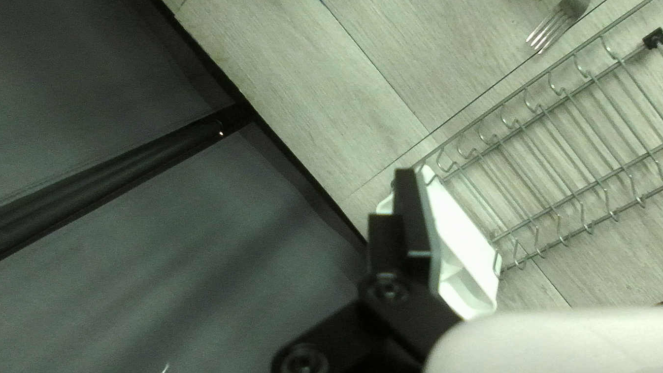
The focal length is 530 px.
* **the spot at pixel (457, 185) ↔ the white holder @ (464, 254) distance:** 4 in
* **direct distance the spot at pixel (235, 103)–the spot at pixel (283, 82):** 5 in
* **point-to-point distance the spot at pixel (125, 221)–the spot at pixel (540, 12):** 18 in
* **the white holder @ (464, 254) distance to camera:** 21 in
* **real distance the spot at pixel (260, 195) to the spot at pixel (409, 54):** 10 in
